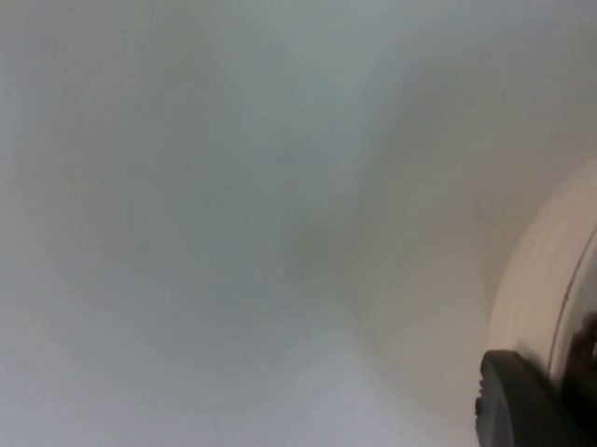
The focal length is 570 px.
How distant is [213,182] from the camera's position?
0.16 m

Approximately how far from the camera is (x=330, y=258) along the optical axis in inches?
6.65

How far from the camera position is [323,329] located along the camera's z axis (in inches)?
6.70

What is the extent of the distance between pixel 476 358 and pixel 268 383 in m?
0.07

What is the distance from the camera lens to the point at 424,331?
0.574 feet

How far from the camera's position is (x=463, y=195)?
173 millimetres

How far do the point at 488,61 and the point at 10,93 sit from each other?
0.14 m

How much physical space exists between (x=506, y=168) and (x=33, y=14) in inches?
5.53

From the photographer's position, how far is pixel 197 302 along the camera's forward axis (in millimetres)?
164

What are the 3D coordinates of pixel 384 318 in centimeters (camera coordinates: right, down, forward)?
(2.5, 2.5, 17.3)

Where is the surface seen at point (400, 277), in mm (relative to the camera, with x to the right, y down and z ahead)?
(30, 13, 172)

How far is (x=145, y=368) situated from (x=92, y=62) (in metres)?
0.09

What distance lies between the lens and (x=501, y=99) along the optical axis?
173 millimetres

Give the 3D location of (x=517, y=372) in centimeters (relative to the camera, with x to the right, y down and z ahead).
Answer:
(3.9, 2.5, 10.5)

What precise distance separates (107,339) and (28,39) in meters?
0.08

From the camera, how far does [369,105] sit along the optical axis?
16.7cm

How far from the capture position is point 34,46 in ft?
0.50

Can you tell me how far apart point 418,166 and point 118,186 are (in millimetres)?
86
